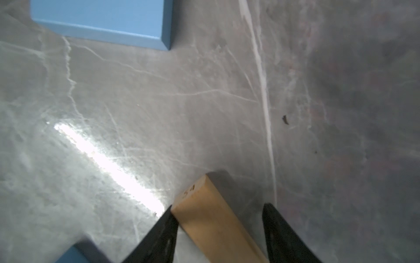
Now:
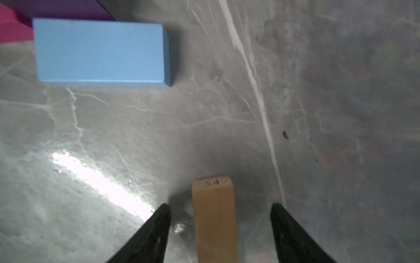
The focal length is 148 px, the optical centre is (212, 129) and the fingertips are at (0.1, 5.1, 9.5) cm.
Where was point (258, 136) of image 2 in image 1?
[255, 117]
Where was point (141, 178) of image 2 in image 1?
[129, 142]
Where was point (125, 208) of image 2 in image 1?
[109, 170]
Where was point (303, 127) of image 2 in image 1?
[305, 115]
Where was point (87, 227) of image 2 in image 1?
[70, 183]
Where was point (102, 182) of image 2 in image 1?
[90, 141]
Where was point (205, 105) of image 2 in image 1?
[203, 76]
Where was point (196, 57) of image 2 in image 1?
[200, 21]
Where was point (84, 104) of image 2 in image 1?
[78, 56]
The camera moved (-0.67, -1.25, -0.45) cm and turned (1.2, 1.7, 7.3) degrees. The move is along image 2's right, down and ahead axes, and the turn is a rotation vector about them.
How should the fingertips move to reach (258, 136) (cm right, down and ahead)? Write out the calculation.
Same point in image 1: (255, 117)
Lens distortion: small
Without the rotation = (255, 117) rotated by (-1.2, -1.7, -7.3) degrees = (249, 115)
Disparity in y = 115 − 136 = -21 px
Pixels from centre = 115 − 129 = -14 px
Depth = (focal length × move down − pixels from centre × move ahead) / disparity = (148 × (-1.25) − (-14) × (-0.45)) / (-21) = (-185 − 6.3) / (-21) = -191.3 / (-21) = 9.1 cm
Right of the camera = (x − centre x) × depth / focal length = (258 − 212) × 9.1 / 148 = 2.8 cm
Down from the camera = (y − centre y) × depth / focal length = (136 − 129) × 9.1 / 148 = 0.4 cm
Offset = (right, down, depth) − fingertips = (2.8, 0.4, 9.1) − (0.1, 5.1, 9.5) = (2.7, -4.7, -0.4) cm
Between the fingers? no
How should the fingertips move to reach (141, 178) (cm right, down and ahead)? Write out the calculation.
Same point in image 1: (129, 142)
Lens distortion: small, but non-square pixels can throw off triangulation
Depth by eye ≈ 8.8 cm
Right of the camera ≈ -4.3 cm
Down from the camera ≈ 2.7 cm
Offset = (right, down, depth) − fingertips = (-4.3, 2.7, 8.8) − (0.1, 5.1, 9.5) = (-4.4, -2.4, -0.7) cm
Between the fingers? no
